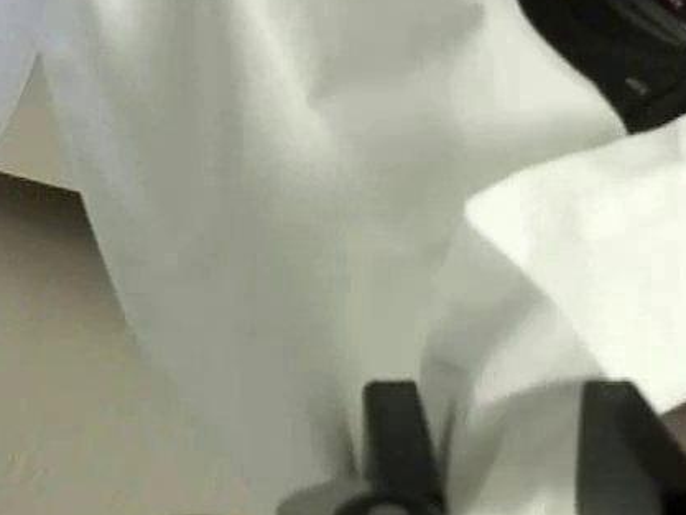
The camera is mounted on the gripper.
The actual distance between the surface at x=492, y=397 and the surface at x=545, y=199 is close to 2.9 centimetres.
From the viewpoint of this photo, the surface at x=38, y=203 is 44.9 centimetres away.
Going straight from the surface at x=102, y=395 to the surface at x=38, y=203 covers 8.0 centimetres.
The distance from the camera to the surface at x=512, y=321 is 16.5 centimetres.
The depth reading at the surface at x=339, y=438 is 16.7 centimetres.
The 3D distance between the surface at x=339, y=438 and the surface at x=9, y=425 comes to 26.1 centimetres.
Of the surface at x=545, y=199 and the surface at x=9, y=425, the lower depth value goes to the surface at x=545, y=199.
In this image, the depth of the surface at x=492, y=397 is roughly 16.4 centimetres.
